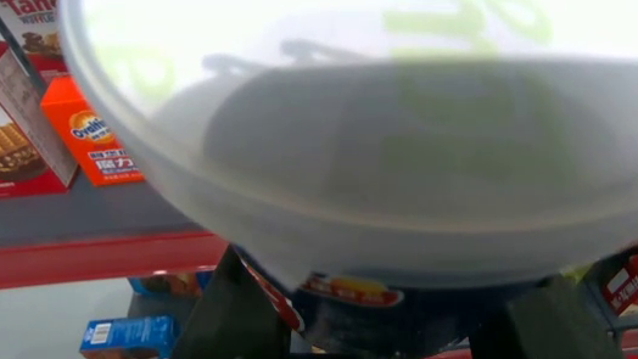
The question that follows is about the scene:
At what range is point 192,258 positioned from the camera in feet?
1.230

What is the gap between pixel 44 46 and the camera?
1.565 ft

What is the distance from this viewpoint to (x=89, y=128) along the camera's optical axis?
0.351 m

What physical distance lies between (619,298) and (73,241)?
823 millimetres

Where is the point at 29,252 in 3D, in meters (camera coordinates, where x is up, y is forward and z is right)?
(-0.064, 0.360, -0.251)

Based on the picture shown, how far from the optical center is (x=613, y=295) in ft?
2.273

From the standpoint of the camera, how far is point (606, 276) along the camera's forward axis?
70.3 centimetres

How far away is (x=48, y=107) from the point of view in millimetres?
333

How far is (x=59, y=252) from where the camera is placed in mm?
364

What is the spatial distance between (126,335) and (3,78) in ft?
1.431

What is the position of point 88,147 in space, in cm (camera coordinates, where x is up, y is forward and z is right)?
(2.8, 36.5, -20.3)

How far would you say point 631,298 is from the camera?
66.0 centimetres

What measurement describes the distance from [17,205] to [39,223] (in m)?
0.035

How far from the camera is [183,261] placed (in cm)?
37.6

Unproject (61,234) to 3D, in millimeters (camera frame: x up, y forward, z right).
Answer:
(-49, 366, -228)
